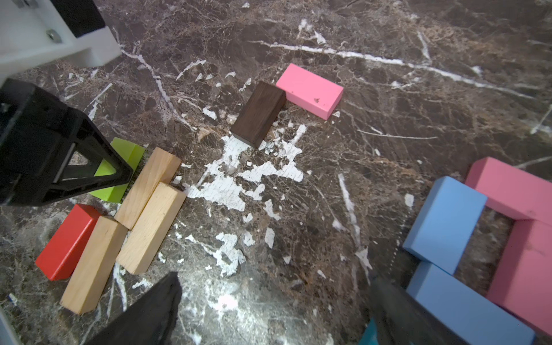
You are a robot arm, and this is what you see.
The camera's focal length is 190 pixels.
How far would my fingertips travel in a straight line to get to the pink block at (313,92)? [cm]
roughly 15.7 cm
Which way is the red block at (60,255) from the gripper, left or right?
left
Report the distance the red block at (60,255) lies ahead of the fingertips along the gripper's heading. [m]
roughly 0.067 m
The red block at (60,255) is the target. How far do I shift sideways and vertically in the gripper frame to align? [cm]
left 20.3 cm / down 5.9 cm
